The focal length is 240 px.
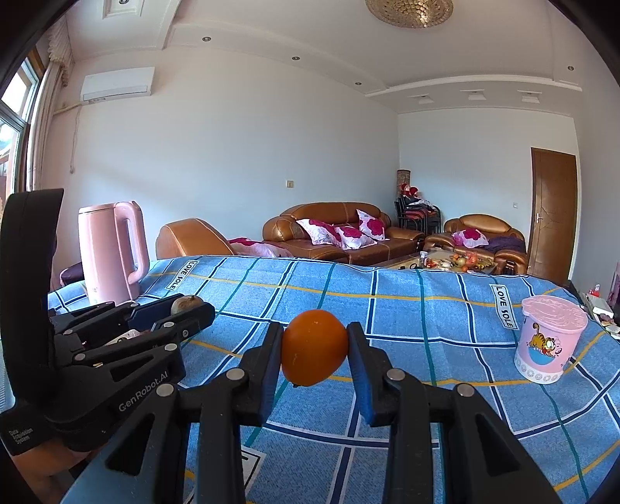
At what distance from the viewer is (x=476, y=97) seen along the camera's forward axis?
7.655 feet

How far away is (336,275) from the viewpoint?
40.4 centimetres

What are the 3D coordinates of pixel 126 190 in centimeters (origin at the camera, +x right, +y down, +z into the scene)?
(-176.0, -72.3, 164.4)

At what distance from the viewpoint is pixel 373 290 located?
364mm

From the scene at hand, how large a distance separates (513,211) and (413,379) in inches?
165.07

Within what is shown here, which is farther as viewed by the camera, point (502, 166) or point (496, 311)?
point (502, 166)

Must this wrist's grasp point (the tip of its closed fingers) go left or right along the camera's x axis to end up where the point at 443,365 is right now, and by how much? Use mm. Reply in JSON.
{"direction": "right", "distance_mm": 150}

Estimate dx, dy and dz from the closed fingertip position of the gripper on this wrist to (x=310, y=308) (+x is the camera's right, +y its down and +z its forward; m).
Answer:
(-0.004, 0.025, 0.222)

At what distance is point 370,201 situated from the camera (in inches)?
146.66

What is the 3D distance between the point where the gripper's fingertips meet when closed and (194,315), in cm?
8.5

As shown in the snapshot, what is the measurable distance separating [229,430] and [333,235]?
7.971ft

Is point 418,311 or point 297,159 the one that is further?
point 297,159

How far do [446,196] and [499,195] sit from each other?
3.244ft

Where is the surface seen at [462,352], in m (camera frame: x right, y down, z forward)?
(0.193, 0.110, 0.249)

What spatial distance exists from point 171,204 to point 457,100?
440.9cm

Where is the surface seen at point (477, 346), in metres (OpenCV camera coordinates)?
(0.224, 0.109, 0.254)

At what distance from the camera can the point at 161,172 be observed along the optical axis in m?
1.83

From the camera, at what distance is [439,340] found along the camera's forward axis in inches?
10.73

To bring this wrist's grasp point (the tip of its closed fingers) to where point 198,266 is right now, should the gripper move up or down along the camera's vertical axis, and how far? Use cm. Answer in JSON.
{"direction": "up", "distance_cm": 3.6}

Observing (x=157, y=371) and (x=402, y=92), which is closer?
(x=157, y=371)

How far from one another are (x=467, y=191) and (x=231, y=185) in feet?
11.77

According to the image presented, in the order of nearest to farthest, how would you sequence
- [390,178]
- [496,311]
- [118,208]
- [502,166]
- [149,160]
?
1. [496,311]
2. [118,208]
3. [149,160]
4. [502,166]
5. [390,178]

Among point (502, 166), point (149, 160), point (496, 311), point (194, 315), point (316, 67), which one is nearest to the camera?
point (194, 315)

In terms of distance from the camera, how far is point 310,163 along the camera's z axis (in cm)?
290.7

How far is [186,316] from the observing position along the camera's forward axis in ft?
0.46

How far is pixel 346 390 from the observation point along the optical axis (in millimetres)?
215

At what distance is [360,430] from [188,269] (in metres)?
0.45
